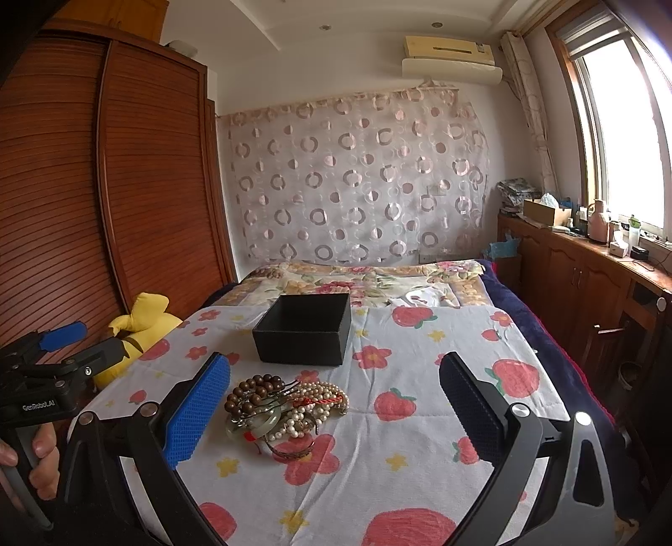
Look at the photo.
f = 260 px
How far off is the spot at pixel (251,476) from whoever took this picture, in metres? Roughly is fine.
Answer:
0.19 m
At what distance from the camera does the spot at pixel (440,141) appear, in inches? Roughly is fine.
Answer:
69 in
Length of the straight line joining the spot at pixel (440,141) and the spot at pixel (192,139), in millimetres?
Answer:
1804 mm
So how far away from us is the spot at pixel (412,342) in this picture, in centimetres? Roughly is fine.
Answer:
38 cm
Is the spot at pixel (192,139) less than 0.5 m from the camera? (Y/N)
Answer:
N
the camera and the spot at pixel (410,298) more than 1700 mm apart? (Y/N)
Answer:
N
